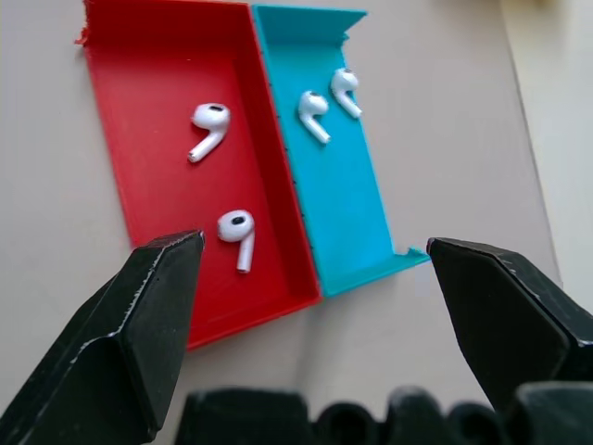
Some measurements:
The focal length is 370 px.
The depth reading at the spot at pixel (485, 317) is 0.078 metres.
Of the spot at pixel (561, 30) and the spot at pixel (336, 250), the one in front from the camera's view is the spot at pixel (336, 250).
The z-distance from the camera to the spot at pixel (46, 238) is 0.154 metres.
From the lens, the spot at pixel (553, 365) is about 0.060 metres away.
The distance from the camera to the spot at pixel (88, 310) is 0.062 metres.
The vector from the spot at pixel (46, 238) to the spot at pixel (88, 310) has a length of 0.115 metres.
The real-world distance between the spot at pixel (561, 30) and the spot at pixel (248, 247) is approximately 0.393 metres.
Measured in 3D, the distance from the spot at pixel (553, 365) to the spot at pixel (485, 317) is 0.018 metres.
